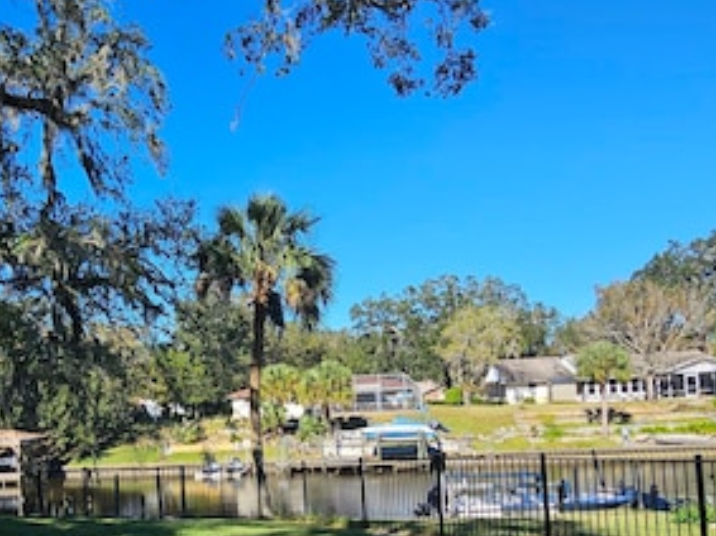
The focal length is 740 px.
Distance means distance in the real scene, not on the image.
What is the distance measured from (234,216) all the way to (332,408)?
28.1m

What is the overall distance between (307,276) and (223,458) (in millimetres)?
21181

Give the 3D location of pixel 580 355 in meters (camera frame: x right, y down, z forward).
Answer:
(14.73, 6.36, 52.92)

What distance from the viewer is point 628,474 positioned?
2581cm

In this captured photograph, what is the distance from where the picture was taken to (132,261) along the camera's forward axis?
1163cm

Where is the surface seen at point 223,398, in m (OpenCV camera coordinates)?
(-9.88, 9.57, 51.89)

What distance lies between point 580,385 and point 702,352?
9.46 m

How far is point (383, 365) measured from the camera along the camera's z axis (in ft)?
234

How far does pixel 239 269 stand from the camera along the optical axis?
17.6 meters

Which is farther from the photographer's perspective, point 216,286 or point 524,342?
point 524,342

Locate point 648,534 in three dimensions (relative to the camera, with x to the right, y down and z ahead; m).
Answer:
(3.75, 3.56, 9.95)

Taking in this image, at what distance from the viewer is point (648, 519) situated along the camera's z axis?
12.5 metres

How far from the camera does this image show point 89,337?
12.1m

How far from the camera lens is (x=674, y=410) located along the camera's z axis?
44318 millimetres

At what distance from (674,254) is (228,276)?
73012 mm

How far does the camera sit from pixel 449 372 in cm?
6958

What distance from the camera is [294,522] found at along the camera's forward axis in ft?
37.2

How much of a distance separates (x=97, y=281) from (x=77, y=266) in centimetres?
44

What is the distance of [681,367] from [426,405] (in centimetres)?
1788
